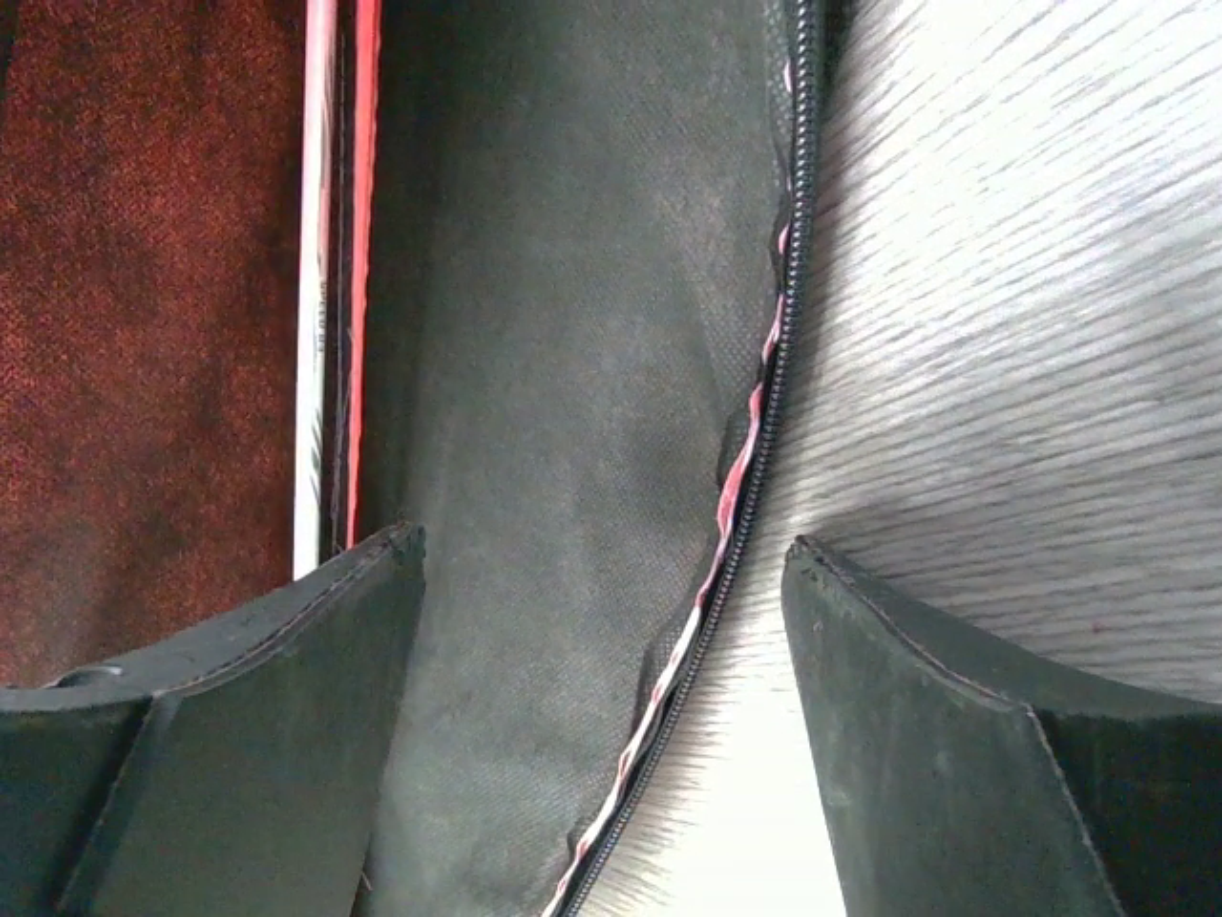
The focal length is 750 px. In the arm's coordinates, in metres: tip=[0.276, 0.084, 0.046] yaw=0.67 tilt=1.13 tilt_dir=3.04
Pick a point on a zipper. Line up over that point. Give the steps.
Zipper: pixel (808, 46)
Spot straight below the gripper: (705, 527)
Gap right in the image ~ 0.026 m
Gap up in the image ~ 0.091 m
Image right, in the arm's axes = (cos(yaw), sin(yaw)) = (cos(0.67), sin(0.67)) = (0.784, 0.621)
Image up, in the arm's axes = (-sin(yaw), cos(yaw)) = (-0.621, 0.784)
Move = gap right * image right + gap up * image up = 0.026 * (0.784, 0.621) + 0.091 * (-0.621, 0.784) = (-0.036, 0.087) m
Target = tip + move = (0.276, 0.084) + (-0.036, 0.087) = (0.240, 0.171) m
Distance to move = sqrt((-0.036)**2 + 0.087**2) = 0.094 m
Lined up to begin with (within 0.02 m)? 0.094 >= 0.02, so no
